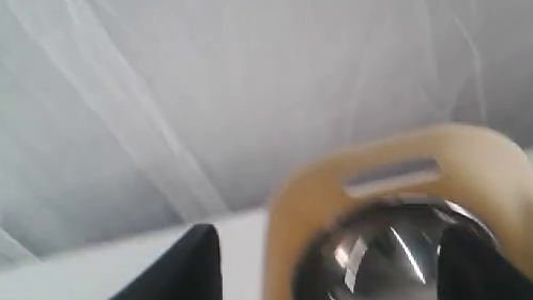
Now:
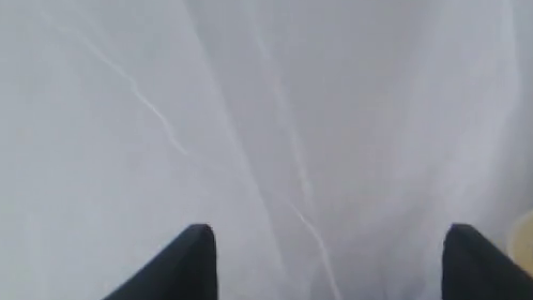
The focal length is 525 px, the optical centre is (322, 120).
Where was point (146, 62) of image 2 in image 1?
out of view
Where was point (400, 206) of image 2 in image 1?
out of view
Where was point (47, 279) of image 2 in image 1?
[239, 57]
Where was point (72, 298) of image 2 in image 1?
[257, 76]
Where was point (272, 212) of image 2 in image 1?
[428, 14]
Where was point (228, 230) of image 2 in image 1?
[386, 28]
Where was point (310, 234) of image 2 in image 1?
[462, 39]
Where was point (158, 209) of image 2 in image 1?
[328, 2]
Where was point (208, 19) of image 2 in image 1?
out of view
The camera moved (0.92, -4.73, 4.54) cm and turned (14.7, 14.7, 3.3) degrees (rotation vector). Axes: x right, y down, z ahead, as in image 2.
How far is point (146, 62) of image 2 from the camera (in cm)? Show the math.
Same point in image 1: out of view, so can't triangulate
Depth ≈ 33.4 cm
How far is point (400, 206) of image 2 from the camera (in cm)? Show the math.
Same point in image 1: out of view, so can't triangulate
Depth ≈ 46.6 cm
